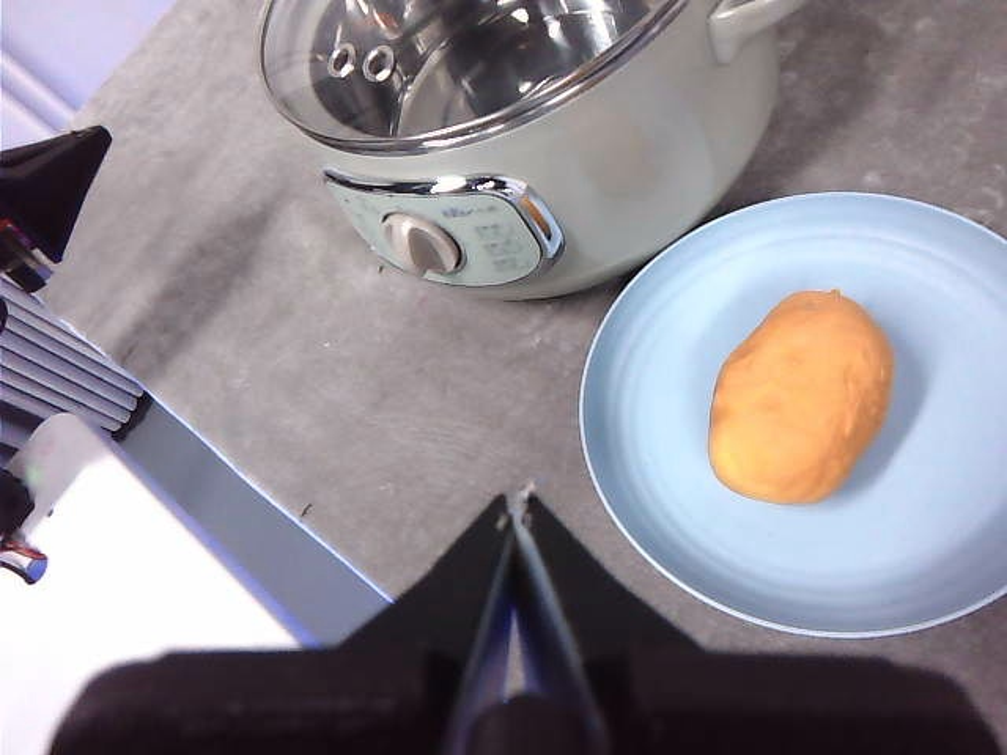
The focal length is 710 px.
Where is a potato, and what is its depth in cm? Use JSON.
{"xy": [801, 398], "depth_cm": 26.4}
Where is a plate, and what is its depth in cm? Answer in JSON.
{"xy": [927, 535], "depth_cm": 27.5}
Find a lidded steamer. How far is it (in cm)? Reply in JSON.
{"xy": [628, 150], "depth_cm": 29.9}
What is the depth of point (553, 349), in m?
0.38
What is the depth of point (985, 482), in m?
0.28
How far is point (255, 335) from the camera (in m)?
0.47
